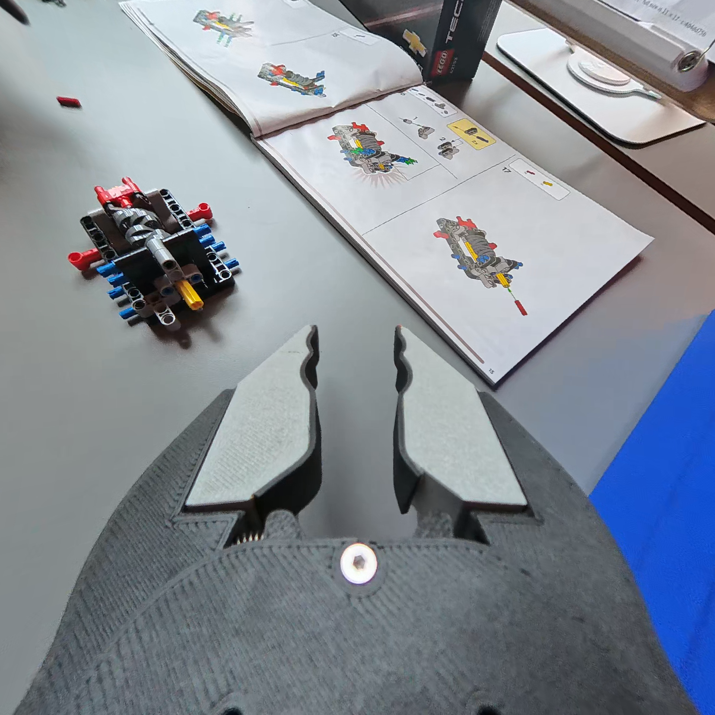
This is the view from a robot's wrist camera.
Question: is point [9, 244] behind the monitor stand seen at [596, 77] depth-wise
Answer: No.

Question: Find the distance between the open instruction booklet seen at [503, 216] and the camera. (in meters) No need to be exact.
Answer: 0.24 meters.

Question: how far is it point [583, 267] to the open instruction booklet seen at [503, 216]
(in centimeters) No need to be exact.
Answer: That's roughly 7 centimeters.

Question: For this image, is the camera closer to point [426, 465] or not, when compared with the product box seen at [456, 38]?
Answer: Yes.

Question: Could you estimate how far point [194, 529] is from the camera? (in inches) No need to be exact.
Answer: 2 inches or so.

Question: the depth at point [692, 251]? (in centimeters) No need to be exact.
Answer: Its depth is about 25 centimeters.

